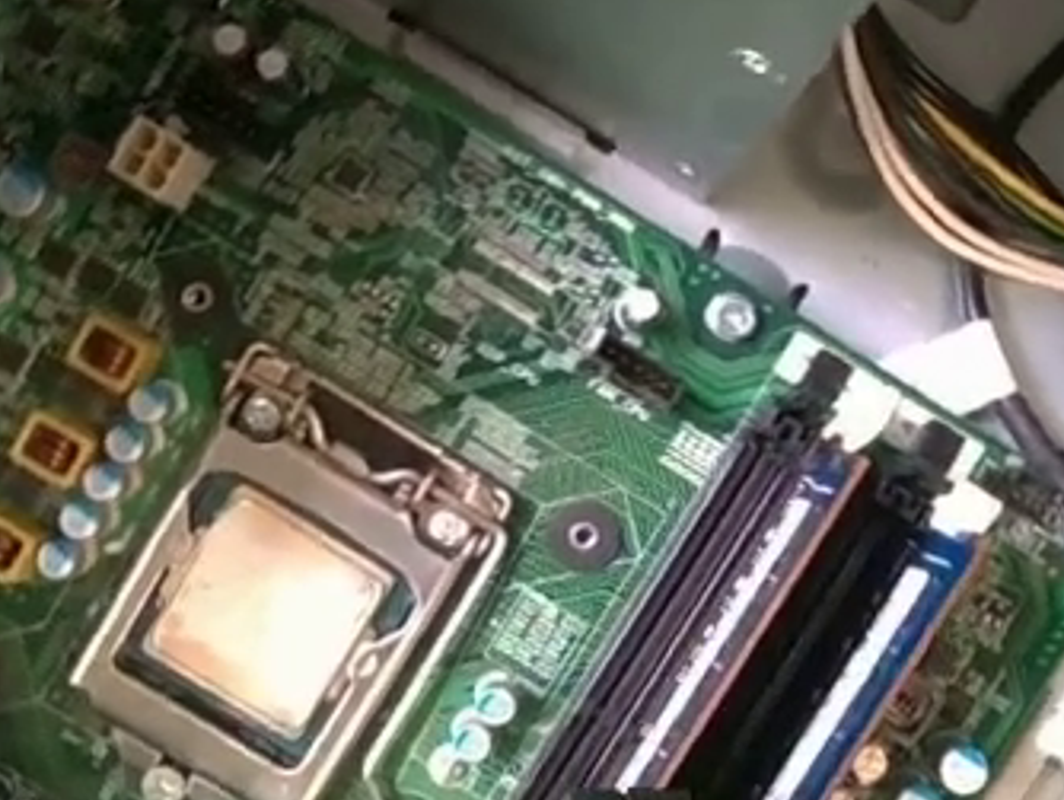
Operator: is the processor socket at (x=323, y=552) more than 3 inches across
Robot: No.
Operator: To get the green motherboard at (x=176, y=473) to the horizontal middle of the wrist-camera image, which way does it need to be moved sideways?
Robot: right
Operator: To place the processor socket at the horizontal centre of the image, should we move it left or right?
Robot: right
